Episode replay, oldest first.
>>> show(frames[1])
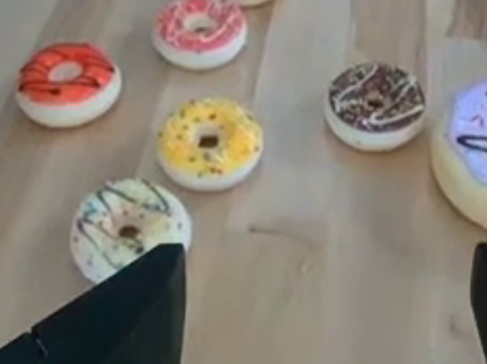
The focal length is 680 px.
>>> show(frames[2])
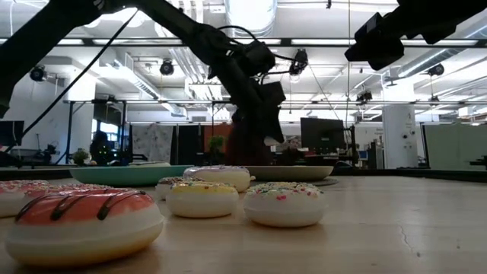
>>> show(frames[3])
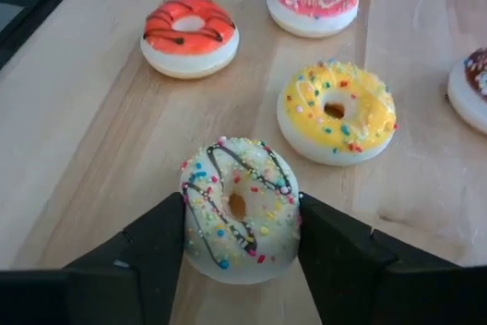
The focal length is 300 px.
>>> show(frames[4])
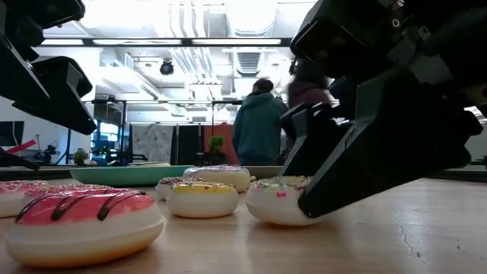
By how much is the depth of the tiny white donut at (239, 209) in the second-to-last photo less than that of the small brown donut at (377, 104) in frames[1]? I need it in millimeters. 217
